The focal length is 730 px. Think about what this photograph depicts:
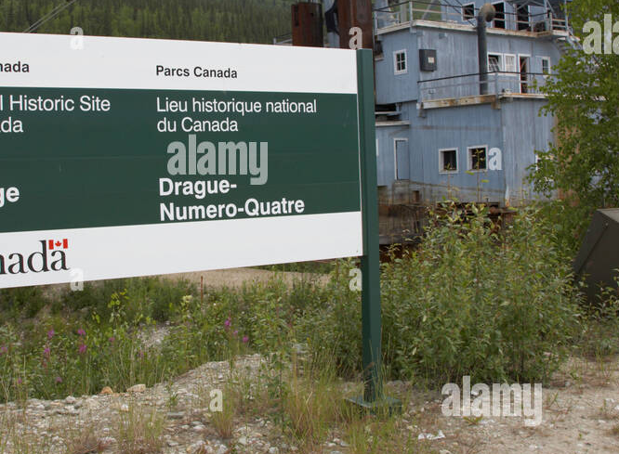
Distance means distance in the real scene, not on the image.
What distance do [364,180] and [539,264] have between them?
7.13 ft

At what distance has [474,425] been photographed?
5.35 metres

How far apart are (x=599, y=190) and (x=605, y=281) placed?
233cm

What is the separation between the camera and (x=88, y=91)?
428 cm

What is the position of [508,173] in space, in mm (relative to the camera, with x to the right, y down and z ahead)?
(6466, -1792, 25036)

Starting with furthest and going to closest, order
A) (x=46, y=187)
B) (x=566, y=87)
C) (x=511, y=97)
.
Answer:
1. (x=511, y=97)
2. (x=566, y=87)
3. (x=46, y=187)

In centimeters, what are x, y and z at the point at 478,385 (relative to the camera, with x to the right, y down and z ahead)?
(129, 123, 593)

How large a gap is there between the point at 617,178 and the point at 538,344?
5384 mm

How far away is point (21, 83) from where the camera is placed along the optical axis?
4.06m

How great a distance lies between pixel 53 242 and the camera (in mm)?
4161

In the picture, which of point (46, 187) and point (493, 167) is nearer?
point (46, 187)

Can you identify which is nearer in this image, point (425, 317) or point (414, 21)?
point (425, 317)

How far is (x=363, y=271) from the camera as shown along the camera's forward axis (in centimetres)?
545

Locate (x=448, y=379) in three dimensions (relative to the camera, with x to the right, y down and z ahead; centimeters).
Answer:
(111, 124, 619)

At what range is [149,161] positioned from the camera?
451 centimetres

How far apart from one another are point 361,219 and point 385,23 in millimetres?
26251

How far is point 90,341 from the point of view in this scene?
9063 mm

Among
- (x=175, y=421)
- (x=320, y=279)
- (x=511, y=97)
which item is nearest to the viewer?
(x=175, y=421)

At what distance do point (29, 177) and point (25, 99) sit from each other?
1.50 feet

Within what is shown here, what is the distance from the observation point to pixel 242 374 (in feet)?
20.3

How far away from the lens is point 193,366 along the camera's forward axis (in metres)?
7.51

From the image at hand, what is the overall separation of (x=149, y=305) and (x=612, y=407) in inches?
405

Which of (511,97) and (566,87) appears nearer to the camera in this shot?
(566,87)
